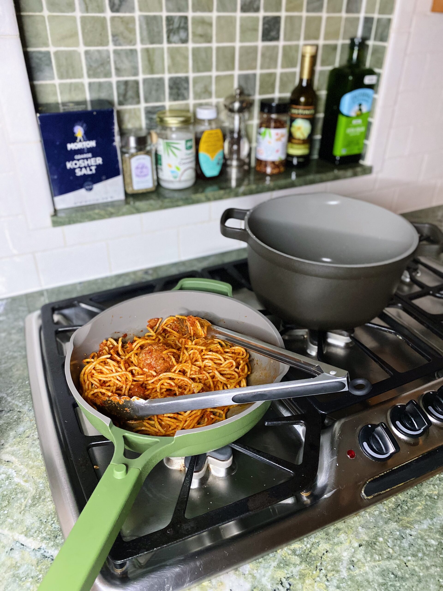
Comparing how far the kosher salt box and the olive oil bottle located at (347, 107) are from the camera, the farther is the olive oil bottle.
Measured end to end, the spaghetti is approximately 23.3 cm.
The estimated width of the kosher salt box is 11.7 cm.
